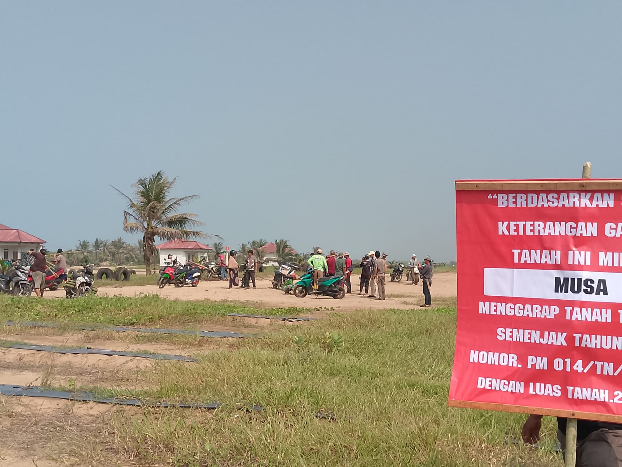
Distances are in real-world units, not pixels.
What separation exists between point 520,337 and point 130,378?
17.4ft

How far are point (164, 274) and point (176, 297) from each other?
5.78 m

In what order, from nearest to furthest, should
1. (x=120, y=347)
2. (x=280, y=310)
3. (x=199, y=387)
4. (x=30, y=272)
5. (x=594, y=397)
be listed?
(x=594, y=397), (x=199, y=387), (x=120, y=347), (x=280, y=310), (x=30, y=272)

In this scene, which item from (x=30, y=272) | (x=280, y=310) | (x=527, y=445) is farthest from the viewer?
(x=30, y=272)

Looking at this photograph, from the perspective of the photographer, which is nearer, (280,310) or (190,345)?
(190,345)

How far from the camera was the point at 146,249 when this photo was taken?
37.0 meters

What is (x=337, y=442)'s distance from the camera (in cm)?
410

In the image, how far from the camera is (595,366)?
108 inches

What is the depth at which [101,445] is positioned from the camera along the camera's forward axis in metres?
4.41

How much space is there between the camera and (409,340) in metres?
8.21

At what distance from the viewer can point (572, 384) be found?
2.77 meters

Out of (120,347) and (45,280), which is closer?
(120,347)

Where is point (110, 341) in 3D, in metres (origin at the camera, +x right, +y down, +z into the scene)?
(-3.50, 1.89, 9.62)

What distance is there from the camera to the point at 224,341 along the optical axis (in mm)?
9320

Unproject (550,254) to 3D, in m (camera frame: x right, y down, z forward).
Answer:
(1.24, 0.11, 2.86)

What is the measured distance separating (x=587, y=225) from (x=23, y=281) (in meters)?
19.3

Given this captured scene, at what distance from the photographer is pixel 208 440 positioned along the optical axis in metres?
4.29

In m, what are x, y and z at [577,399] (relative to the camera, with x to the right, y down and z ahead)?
(1.32, 0.83, 2.74)

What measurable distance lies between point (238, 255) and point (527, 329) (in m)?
56.8

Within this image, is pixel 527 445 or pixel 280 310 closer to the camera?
pixel 527 445

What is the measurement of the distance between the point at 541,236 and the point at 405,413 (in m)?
2.37

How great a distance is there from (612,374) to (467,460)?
1411 mm

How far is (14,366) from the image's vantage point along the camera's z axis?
782 centimetres
